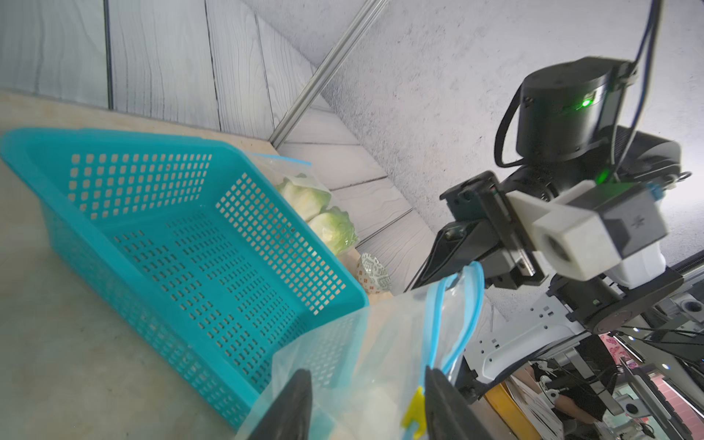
- forward end effector travel left to the teal basket at x=172, y=225: 242 mm
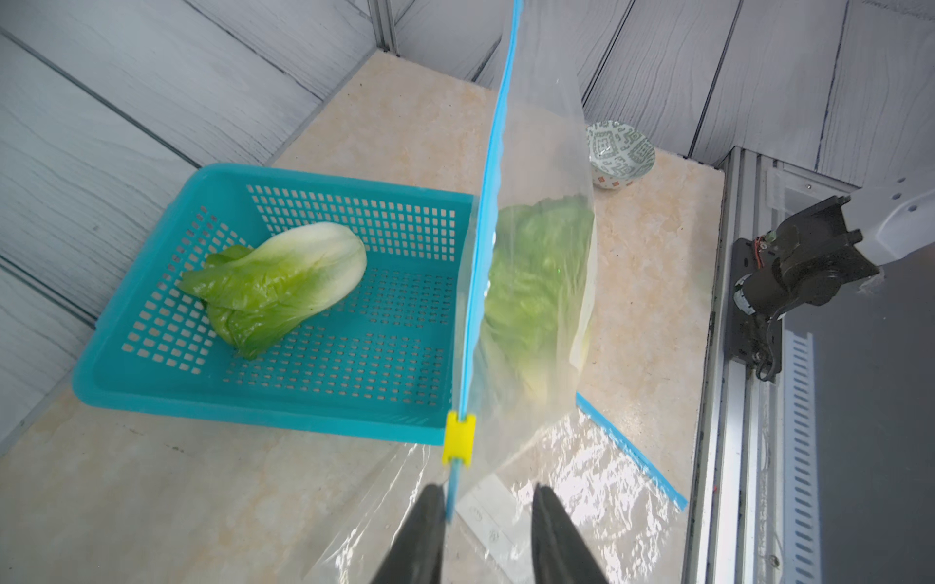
- forward end effector travel left to the basket at x=355, y=375: 240 mm
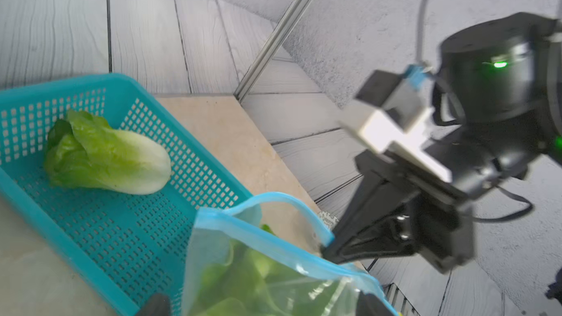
- forward end effector travel left to the teal basket at x=119, y=235: 235 mm
